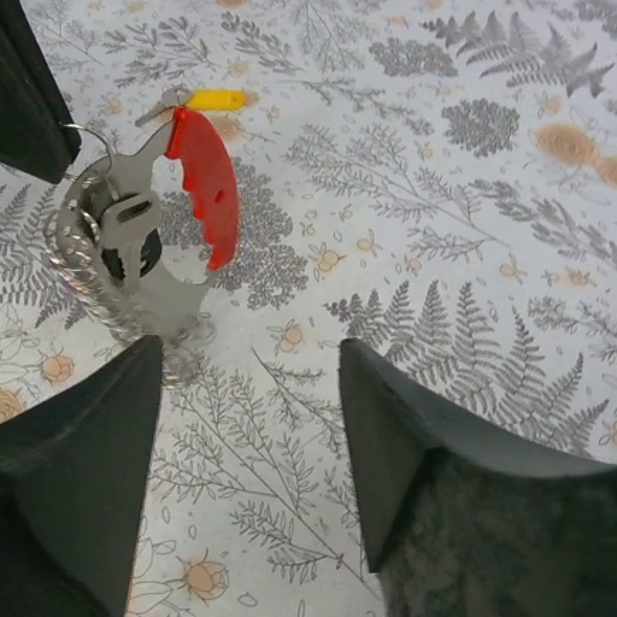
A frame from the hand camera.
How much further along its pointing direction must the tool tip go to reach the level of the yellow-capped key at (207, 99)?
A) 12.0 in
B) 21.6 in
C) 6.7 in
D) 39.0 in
A

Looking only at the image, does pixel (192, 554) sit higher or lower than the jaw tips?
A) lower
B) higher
A

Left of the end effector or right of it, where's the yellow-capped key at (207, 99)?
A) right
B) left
B

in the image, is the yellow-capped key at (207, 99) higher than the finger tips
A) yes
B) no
A

